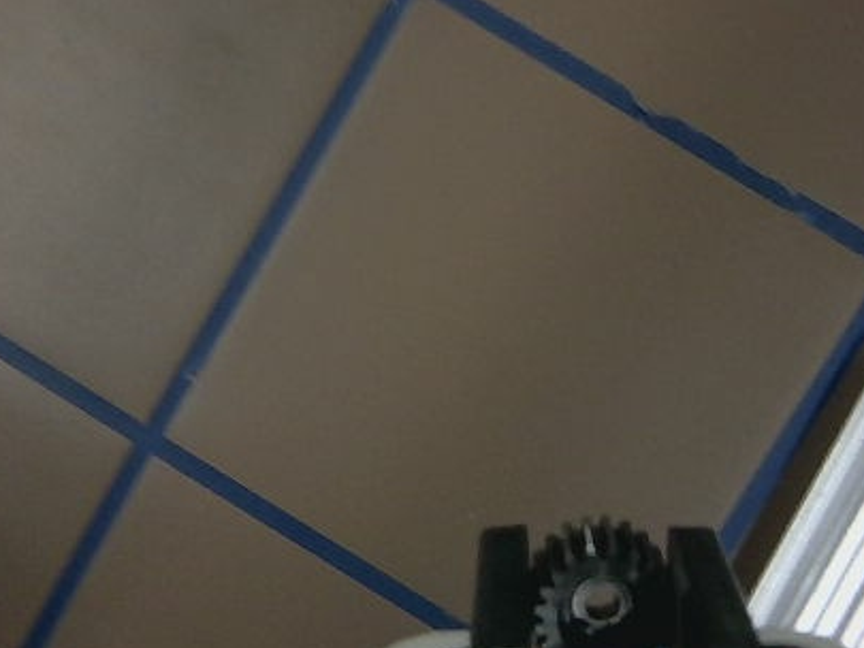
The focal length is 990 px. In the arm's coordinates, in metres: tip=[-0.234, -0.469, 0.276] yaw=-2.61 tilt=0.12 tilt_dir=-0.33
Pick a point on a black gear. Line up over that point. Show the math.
Black gear: pixel (598, 570)
Spot straight below the gripper: (600, 598)
Gap right in the image ≈ 0.000 m
Gap up in the image ≈ 0.010 m
Image right, in the arm's axes = (cos(yaw), sin(yaw)) = (cos(-2.61), sin(-2.61)) = (-0.862, -0.507)
Image up, in the arm's axes = (-sin(yaw), cos(yaw)) = (0.507, -0.862)
Move = gap right * image right + gap up * image up = 0.000 * (-0.862, -0.507) + 0.010 * (0.507, -0.862) = (0.005, -0.009) m
New position = tip + move = (-0.234, -0.469) + (0.005, -0.009) = (-0.229, -0.478) m
Length of the move = sqrt(0.005^2 + (-0.009)^2) = 0.010 m
Lined up before moving (within 0.02 m)? 0.010 < 0.02, so yes
